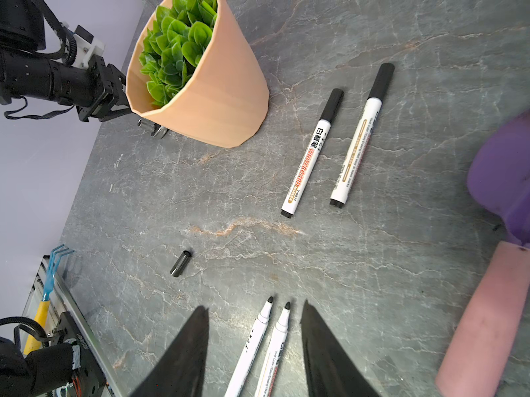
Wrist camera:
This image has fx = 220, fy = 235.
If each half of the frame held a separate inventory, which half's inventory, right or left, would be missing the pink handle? left
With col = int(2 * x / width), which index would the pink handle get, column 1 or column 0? column 1
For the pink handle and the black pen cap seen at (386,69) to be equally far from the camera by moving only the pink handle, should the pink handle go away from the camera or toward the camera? away from the camera
